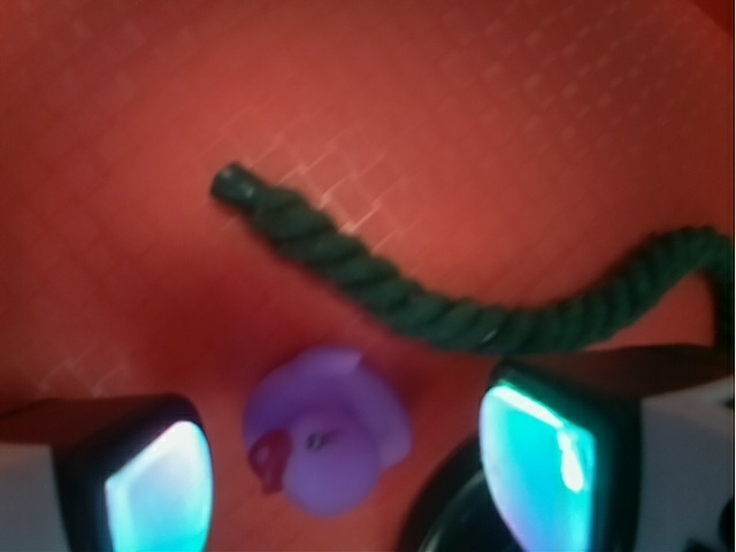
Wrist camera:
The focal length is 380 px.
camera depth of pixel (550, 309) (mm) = 85
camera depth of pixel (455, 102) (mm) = 87
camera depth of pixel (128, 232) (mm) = 76
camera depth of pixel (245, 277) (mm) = 81
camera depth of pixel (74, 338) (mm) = 75
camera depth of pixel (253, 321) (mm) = 82
